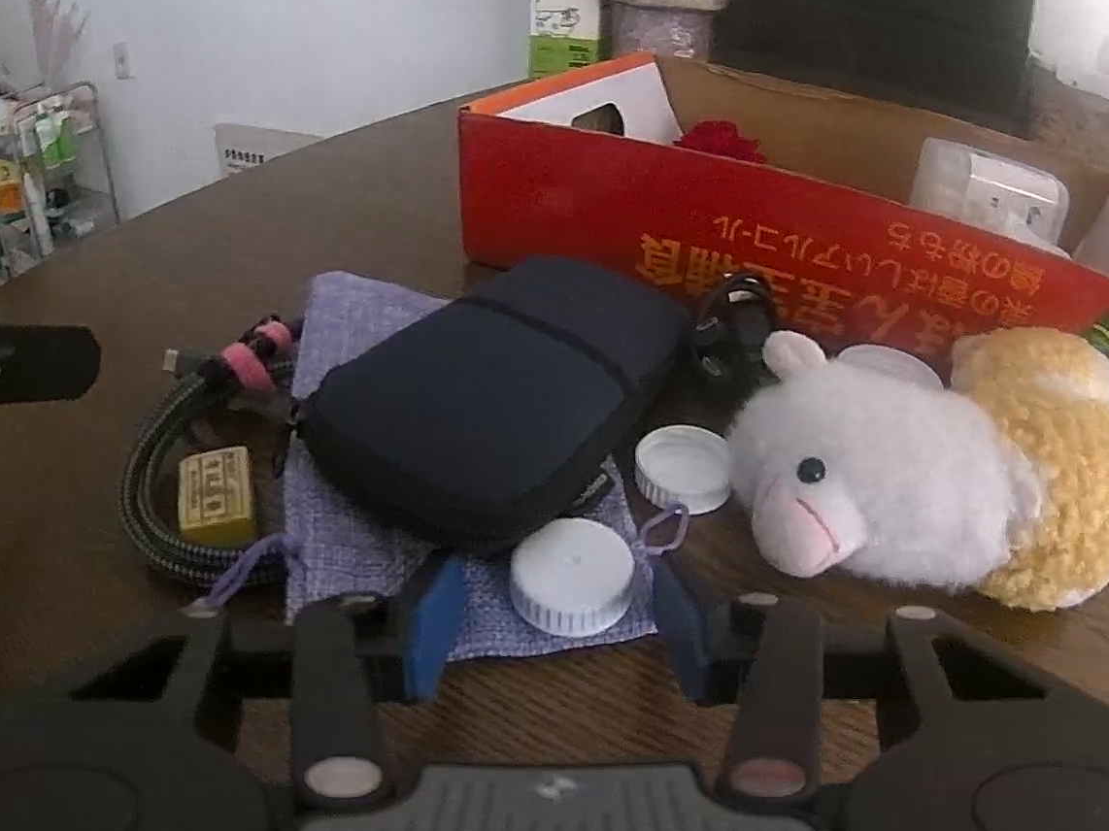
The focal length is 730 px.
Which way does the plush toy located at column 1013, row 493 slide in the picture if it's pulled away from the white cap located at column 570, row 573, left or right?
Right.
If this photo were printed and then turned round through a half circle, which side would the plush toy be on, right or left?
Left.
